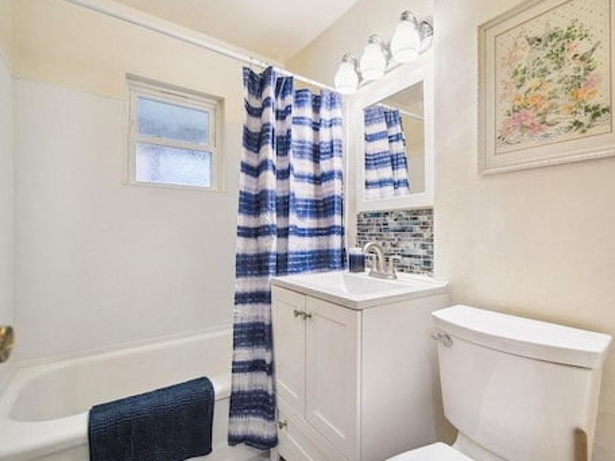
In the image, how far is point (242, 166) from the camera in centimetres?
172

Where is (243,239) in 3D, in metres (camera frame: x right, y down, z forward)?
(-0.31, 0.05, 1.69)

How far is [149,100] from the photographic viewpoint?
225cm

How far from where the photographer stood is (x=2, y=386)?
63.1 inches

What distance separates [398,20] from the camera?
154 centimetres

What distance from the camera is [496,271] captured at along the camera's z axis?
1071mm

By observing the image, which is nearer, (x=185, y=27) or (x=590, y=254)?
(x=590, y=254)

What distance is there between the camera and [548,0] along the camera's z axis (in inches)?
37.3

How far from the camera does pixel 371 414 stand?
1.03 m

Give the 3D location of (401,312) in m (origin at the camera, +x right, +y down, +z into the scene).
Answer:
(0.34, 0.29, 1.09)

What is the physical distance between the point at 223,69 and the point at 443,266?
6.68 feet

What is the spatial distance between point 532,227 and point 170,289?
6.87ft

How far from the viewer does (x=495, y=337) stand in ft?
2.64

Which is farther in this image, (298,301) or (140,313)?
(140,313)

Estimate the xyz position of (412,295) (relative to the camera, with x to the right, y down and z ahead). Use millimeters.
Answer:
(391, 241, 1122)

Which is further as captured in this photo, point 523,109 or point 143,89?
point 143,89

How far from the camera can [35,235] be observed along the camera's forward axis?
1895 mm

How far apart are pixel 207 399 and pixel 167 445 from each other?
218mm

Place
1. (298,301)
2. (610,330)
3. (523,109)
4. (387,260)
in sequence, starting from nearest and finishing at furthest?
(610,330)
(523,109)
(298,301)
(387,260)

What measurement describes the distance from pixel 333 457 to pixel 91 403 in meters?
1.53

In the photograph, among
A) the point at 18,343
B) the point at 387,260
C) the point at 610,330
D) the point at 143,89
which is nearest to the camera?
the point at 610,330

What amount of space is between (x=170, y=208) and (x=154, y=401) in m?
1.20

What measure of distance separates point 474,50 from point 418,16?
1.45ft
